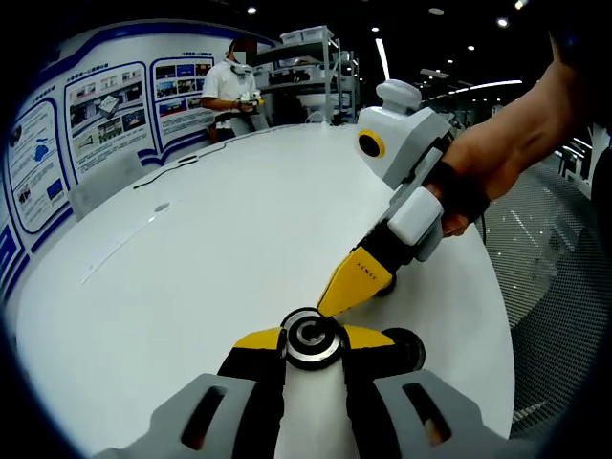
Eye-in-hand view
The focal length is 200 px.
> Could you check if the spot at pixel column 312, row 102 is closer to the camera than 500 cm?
yes
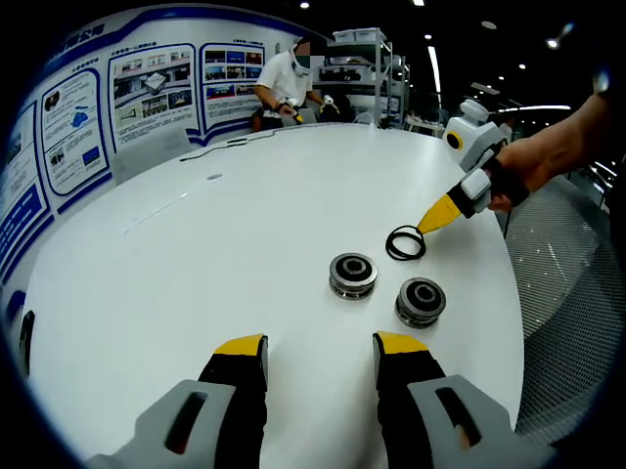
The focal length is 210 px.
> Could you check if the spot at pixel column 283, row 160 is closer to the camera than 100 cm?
yes
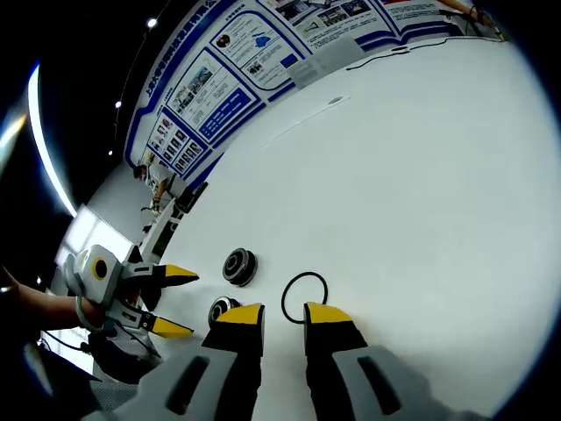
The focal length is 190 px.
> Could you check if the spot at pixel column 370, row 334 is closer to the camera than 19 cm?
yes
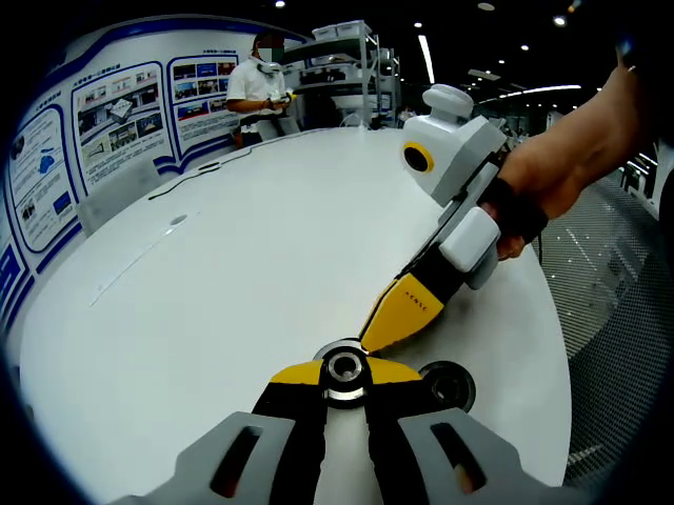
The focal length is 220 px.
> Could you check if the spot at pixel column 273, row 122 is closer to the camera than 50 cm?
no
